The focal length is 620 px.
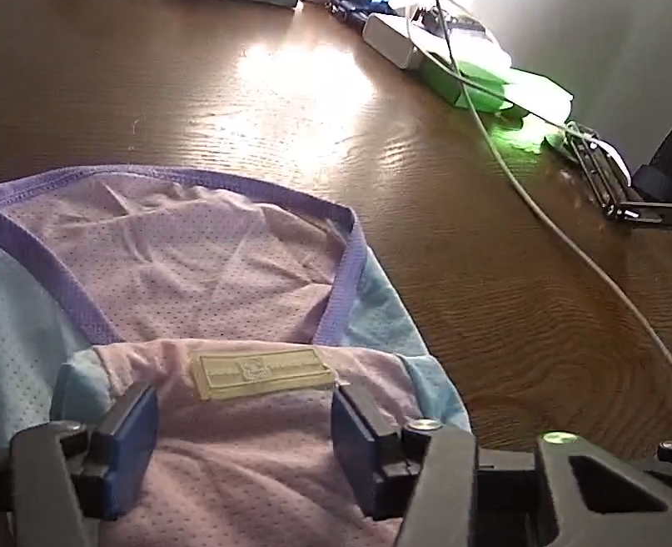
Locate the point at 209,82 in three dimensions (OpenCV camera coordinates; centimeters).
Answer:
(-8.1, -12.4, 38.6)

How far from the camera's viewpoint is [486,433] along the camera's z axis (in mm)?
243

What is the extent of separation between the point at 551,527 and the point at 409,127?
0.391 metres

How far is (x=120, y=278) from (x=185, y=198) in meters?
0.067

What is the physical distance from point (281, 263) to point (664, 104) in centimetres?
115.3

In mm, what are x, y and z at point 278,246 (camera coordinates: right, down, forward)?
(-26, -12, 283)

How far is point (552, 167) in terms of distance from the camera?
494mm

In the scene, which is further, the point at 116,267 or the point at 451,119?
the point at 451,119

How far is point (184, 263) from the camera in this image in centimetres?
25.3

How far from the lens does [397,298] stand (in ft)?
0.908

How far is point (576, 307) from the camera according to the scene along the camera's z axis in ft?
1.125

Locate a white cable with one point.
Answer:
(612, 283)

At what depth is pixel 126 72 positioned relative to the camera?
36.0 centimetres

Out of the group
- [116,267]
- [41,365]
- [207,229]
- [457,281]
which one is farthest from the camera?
[457,281]

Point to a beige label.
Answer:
(259, 370)

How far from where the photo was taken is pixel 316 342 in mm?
235

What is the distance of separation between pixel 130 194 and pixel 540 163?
0.344 metres

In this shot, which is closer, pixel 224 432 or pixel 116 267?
pixel 224 432

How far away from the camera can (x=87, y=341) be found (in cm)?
19.7
